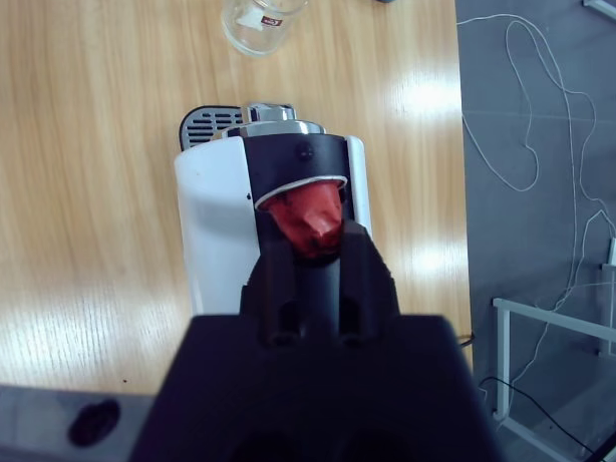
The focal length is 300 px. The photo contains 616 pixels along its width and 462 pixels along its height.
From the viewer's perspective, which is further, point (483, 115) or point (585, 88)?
point (585, 88)

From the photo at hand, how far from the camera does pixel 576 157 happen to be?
6.137 feet

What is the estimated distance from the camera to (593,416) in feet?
7.118

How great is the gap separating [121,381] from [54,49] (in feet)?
1.034

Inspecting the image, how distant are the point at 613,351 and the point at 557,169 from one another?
1.606 m

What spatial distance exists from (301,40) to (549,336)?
2347mm

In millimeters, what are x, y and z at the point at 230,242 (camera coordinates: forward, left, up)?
(129, 33, -5)

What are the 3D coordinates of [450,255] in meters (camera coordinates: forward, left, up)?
(0.465, -0.227, -0.038)

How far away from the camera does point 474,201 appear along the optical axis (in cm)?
151.2

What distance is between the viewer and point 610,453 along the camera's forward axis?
2.190 meters

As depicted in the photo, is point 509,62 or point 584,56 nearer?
point 509,62

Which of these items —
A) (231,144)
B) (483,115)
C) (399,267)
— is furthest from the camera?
(483,115)

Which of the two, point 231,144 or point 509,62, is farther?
point 509,62

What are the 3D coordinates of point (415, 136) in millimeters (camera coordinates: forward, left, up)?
(430, -155, 135)

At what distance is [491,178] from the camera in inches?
61.18

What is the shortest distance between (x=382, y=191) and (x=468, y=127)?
1341 millimetres

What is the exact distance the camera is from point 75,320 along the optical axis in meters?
0.280

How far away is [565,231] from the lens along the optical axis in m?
1.853

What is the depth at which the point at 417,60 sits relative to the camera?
1.397 feet

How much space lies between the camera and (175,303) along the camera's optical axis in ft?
1.029

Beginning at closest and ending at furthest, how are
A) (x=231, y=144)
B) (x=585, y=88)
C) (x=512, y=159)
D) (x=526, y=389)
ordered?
1. (x=231, y=144)
2. (x=512, y=159)
3. (x=526, y=389)
4. (x=585, y=88)

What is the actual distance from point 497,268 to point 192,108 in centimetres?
176.7

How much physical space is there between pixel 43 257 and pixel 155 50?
0.721 ft
